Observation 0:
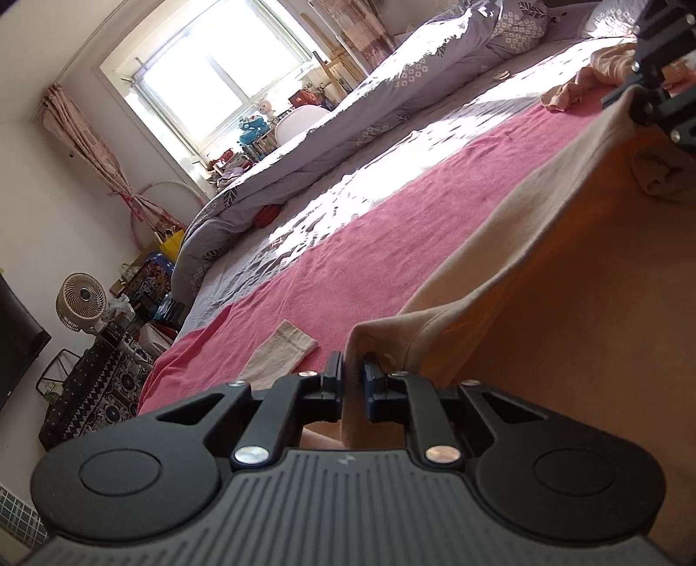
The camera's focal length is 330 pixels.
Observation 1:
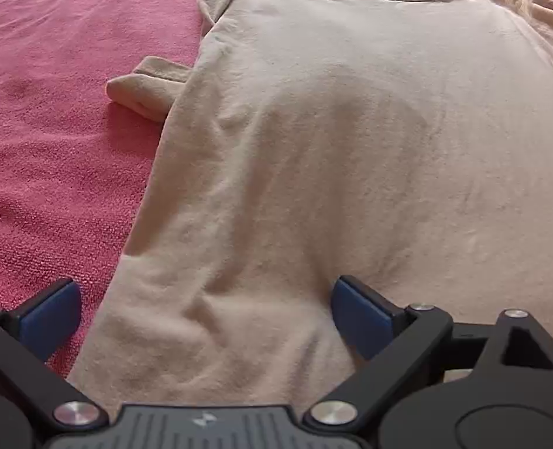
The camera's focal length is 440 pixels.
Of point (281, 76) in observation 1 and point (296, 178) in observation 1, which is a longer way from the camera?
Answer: point (281, 76) in observation 1
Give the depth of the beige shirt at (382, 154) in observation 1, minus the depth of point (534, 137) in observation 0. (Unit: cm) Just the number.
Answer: -20.7
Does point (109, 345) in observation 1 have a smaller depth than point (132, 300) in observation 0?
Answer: Yep
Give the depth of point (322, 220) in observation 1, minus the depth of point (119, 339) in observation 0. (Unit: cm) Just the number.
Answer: -112.2
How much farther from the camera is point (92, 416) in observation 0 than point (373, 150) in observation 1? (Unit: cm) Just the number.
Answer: 78.2
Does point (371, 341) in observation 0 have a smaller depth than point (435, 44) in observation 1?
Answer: Yep
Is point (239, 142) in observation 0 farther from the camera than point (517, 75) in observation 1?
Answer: Yep
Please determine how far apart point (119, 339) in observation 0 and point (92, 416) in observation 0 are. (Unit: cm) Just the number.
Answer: 43.1
